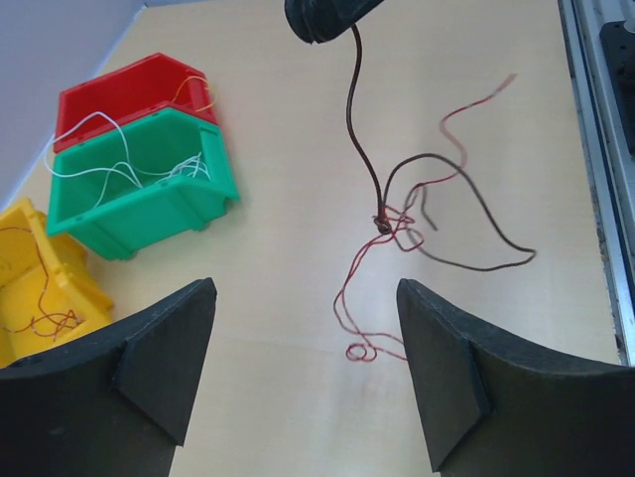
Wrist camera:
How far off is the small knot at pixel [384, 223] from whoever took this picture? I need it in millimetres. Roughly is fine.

391

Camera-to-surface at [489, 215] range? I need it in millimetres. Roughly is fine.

374

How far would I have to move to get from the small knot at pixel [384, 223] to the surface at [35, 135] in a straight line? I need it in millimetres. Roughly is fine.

538

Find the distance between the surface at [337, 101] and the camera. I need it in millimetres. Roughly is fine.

498

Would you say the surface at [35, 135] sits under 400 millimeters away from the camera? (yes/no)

no

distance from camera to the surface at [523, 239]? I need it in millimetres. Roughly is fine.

354

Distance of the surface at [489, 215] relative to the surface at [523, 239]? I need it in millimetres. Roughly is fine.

39

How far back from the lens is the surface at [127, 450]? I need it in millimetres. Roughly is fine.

83

